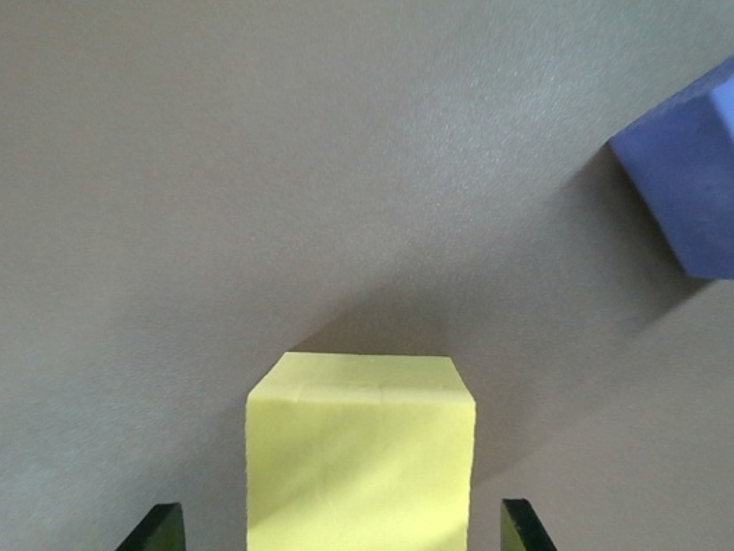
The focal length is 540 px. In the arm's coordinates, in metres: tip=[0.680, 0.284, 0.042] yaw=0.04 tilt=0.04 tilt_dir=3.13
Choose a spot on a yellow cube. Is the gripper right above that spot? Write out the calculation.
Yellow cube: at (359, 480)
Going straight down, the gripper lands at: (343, 511)
Offset right in the image ≈ 0.007 m
Offset up in the image ≈ 0.017 m
Image right, in the arm's axes = (cos(yaw), sin(yaw)) = (cos(0.04), sin(0.04)) = (0.999, 0.040)
Image up, in the arm's axes = (-sin(yaw), cos(yaw)) = (-0.040, 0.999)
Move = offset right · image right + offset up · image up = 0.007 · (0.999, 0.040) + 0.017 · (-0.040, 0.999) = (0.006, 0.017) m
New position = tip + move = (0.680, 0.284) + (0.006, 0.017) = (0.686, 0.301) m
Distance to move = √(0.006² + 0.017²) = 0.018 m
Lined up (within 0.02 m)? 0.018 < 0.02, so yes
